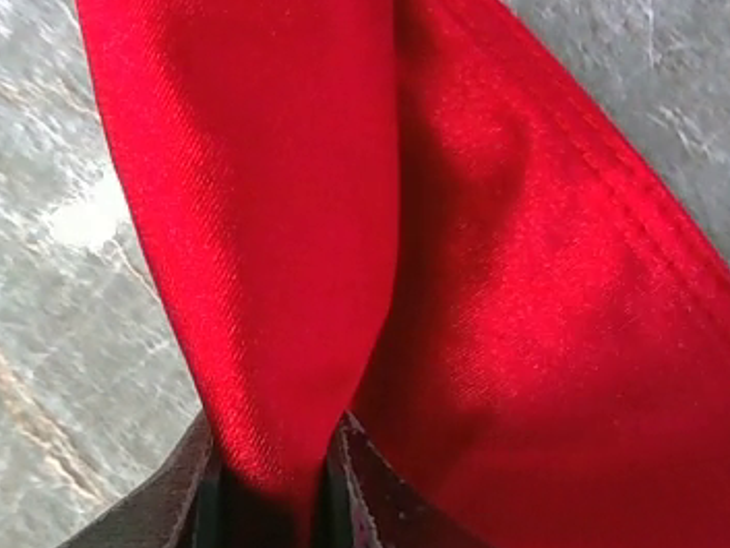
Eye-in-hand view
From the viewpoint of this photo, the spot at <191, 83> is 12 cm away.
The spot at <38, 298> is at a depth of 16 cm.
The z-distance from the camera to the spot at <449, 294> is 14 cm.
The spot at <668, 396> lies at roughly 14 cm from the camera.
Along the camera's viewing axis, the spot at <404, 209> is 14 cm out.
The spot at <154, 383> lies at roughly 16 cm from the camera.
